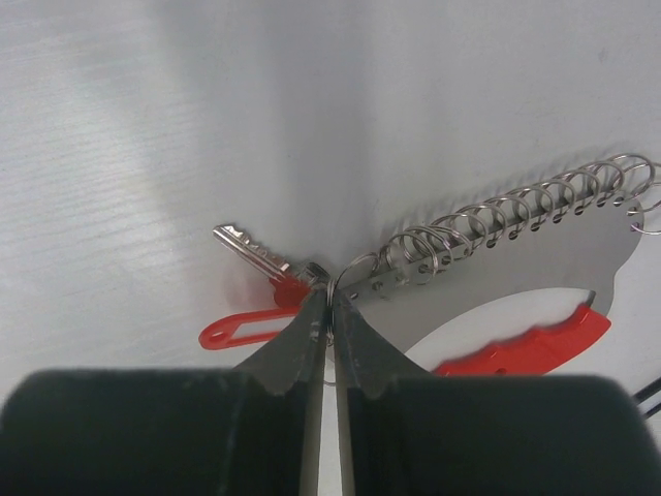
How far away does the point at column 597, row 182 sit from the point where this was shot in mm? -> ~164mm.
Say how much deeper the point at column 566, row 343 sits than the point at column 398, row 191. In mm, please. -> ~41mm.
In this photo, does the point at column 422, row 345 lie less than 89mm from the point the shot was taken from? -> Nope.
Depth to the point at column 608, row 230, please. In mm, please. -> ~178mm.
How far into the scene is the point at column 20, row 286, counting from the camera in mm? -> ~146mm.
Find the distance between the point at column 20, row 286 and the point at column 398, row 191. In mm, please. -> ~144mm.
Please tell me the depth of the point at column 529, row 52 as seen from the camera. In mm, please. -> ~142mm.
